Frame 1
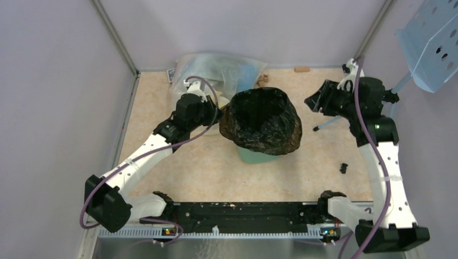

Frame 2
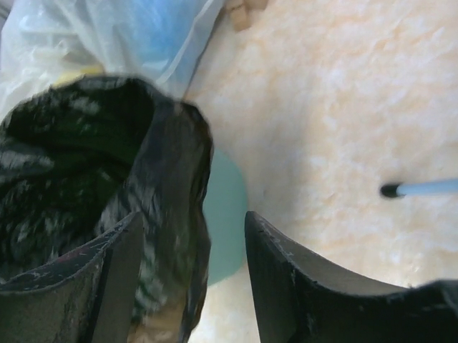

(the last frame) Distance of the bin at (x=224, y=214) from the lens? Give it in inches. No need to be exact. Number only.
18
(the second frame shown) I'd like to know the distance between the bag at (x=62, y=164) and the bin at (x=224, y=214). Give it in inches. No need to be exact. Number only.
9
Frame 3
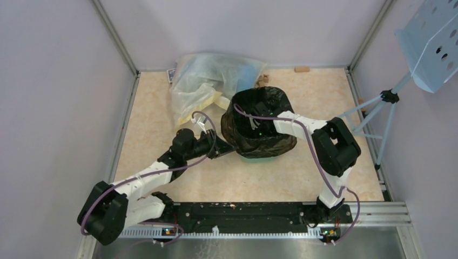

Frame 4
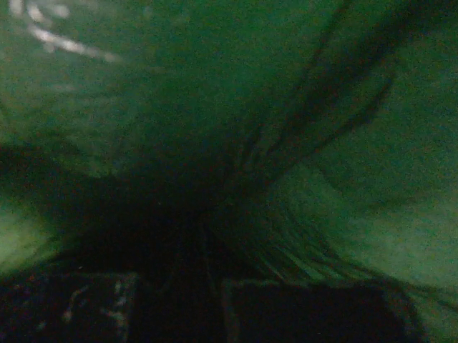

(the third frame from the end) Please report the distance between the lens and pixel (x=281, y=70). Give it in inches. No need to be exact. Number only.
19
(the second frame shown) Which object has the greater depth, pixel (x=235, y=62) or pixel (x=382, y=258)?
pixel (x=235, y=62)
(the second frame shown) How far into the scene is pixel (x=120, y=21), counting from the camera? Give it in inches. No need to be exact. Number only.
16
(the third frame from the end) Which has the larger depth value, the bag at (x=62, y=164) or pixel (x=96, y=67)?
pixel (x=96, y=67)
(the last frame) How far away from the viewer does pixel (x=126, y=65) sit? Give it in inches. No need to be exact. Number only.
4
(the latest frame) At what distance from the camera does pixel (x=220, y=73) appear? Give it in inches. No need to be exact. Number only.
4
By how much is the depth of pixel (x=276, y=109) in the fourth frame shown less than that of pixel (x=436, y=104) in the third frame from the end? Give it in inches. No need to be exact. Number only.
11
